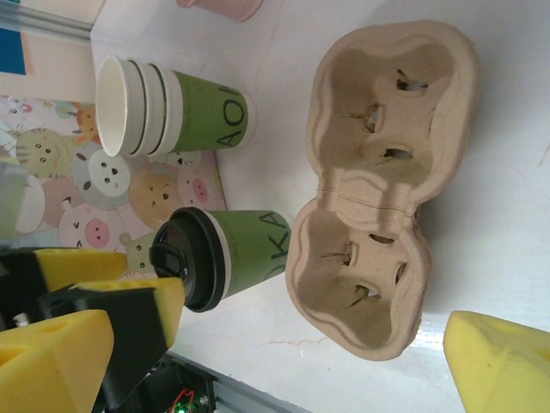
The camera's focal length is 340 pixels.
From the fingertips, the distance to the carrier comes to fourteen centimetres.
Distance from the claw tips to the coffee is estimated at eighteen centimetres.
